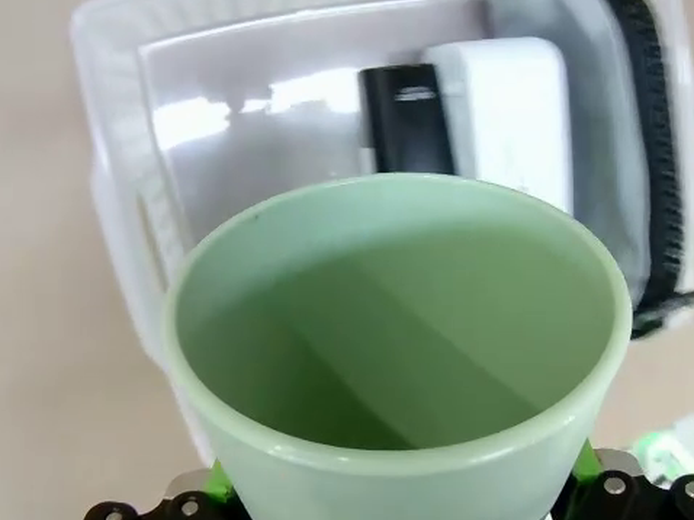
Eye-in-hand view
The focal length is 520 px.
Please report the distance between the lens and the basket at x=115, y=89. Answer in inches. 9.3 in
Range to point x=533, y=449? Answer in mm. 67 mm
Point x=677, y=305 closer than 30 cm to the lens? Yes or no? yes
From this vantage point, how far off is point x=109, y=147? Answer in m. 0.206 m
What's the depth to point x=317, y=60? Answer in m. 0.264 m
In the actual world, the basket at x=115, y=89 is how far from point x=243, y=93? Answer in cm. 6.6 cm
